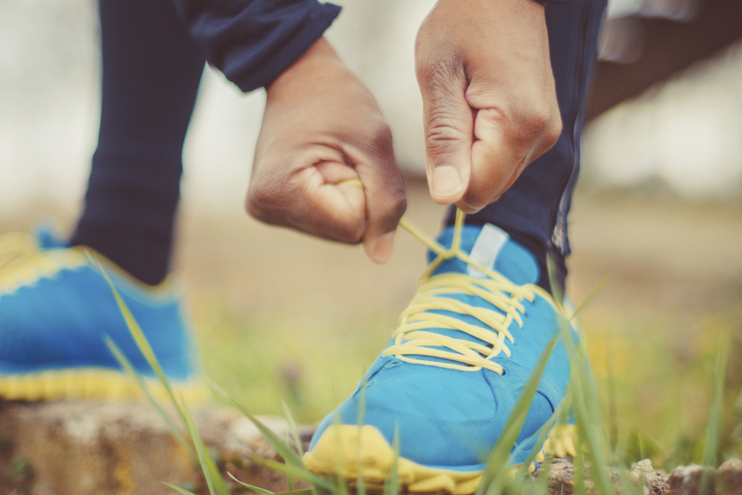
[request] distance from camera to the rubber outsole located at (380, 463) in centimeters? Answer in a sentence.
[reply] I'd say 29.6 cm.
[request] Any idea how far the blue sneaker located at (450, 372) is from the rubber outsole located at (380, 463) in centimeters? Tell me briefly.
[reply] Around 8.3 cm, point to point.
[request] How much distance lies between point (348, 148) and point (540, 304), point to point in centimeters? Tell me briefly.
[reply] ~18.1 cm
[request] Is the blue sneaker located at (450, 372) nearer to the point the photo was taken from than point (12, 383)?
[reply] yes
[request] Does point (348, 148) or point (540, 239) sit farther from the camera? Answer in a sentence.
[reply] That's point (540, 239).
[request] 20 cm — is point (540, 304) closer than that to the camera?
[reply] no
